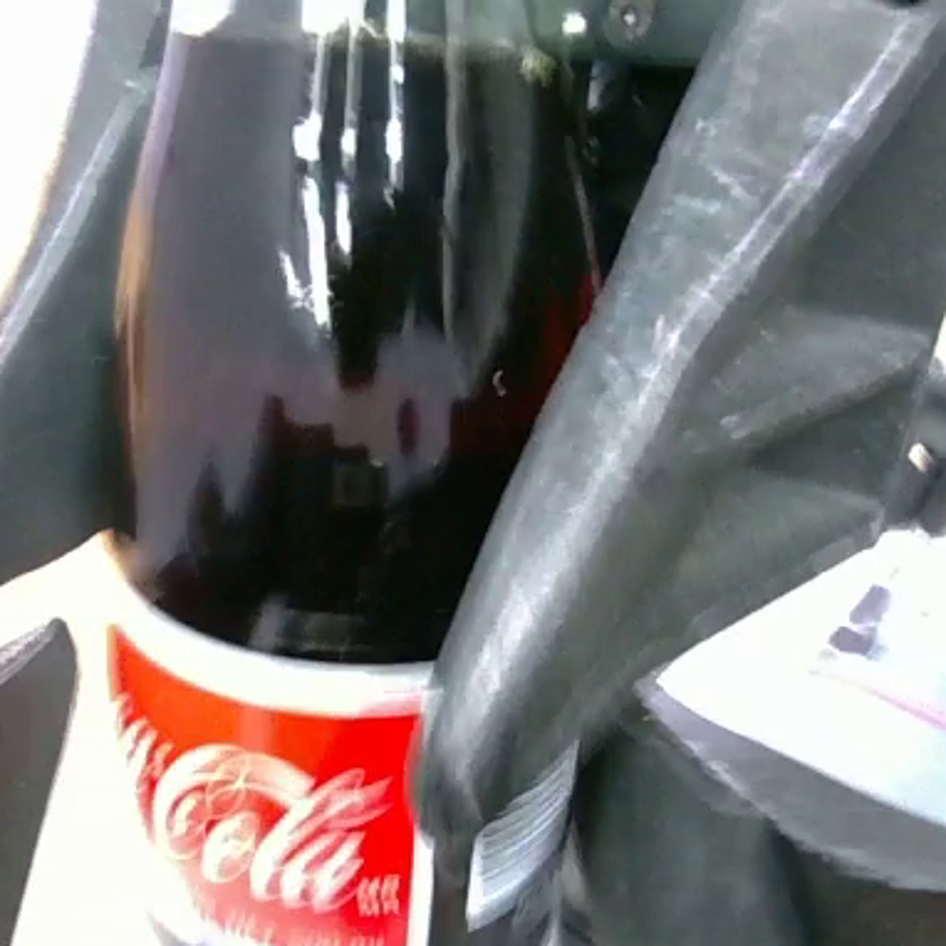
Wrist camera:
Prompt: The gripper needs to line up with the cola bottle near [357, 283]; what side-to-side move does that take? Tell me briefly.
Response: Estimate: 7 millimeters to the right.

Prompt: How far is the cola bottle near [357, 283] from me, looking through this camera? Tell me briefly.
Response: About 83 millimeters from the camera.

